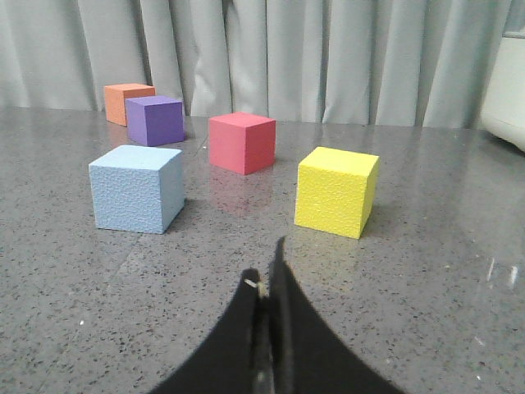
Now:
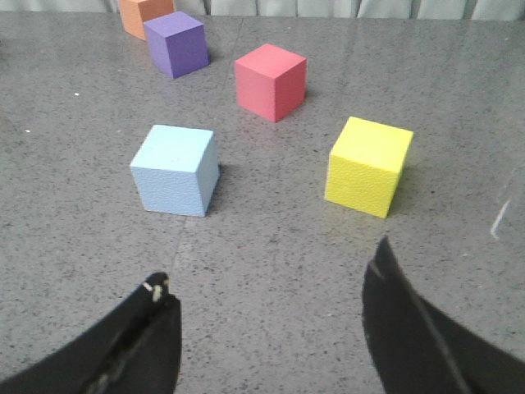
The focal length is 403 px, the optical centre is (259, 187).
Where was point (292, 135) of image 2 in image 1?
[261, 183]
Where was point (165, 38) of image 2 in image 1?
[144, 107]
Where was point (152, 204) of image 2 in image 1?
[105, 218]
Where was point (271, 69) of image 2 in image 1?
[242, 123]
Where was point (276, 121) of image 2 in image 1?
[246, 173]
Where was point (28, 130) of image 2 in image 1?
out of view
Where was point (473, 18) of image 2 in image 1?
[424, 125]
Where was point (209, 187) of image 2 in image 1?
[171, 207]
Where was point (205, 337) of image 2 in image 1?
[146, 331]
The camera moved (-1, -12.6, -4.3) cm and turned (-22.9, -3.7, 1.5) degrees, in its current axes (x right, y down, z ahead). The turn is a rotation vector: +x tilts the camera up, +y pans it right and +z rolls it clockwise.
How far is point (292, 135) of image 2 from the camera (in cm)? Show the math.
Match in image 1: (261, 183)
Lens distortion: small
Corrected for the turn = (261, 183) rotated by (22.9, 3.7, -1.5) degrees = (286, 11)
Parallax in y = 11 − 135 = -124 px
Pixels from centre = 11 − 187 = -176 px
Depth = (focal length × move down − pixels from centre × move ahead) ÷ parallax = (403 × (-12.6) − (-176) × (-4.3)) ÷ (-124) = (-5077.8 − 756.8) ÷ (-124) = -5834.6 ÷ (-124) = 47.1 cm
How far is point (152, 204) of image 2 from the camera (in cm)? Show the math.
Match in image 1: (105, 218)
Lens distortion: small
Corrected for the turn = (105, 218) rotated by (22.9, 3.7, -1.5) degrees = (126, 57)
Parallax in y = 57 − 204 = -147 px
Pixels from centre = 57 − 187 = -130 px
Depth = (focal length × move down − pixels from centre × move ahead) ÷ parallax = (403 × (-12.6) − (-130) × (-4.3)) ÷ (-147) = (-5077.8 − 559) ÷ (-147) = -5636.8 ÷ (-147) = 38.3 cm
